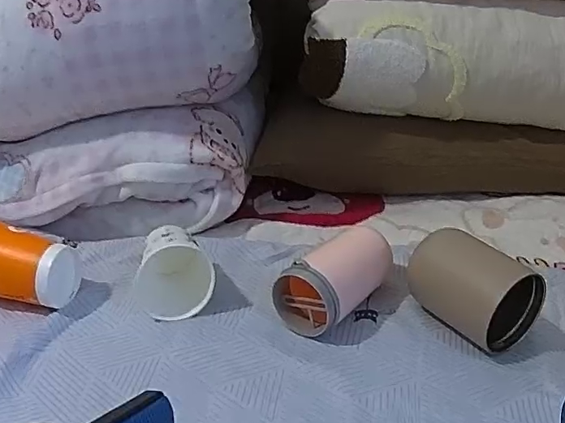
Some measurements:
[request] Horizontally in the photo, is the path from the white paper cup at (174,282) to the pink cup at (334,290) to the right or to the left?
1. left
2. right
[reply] 2.
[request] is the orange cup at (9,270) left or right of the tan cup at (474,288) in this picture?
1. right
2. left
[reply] 2.
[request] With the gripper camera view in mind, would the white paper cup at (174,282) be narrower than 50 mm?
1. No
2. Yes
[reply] 1.
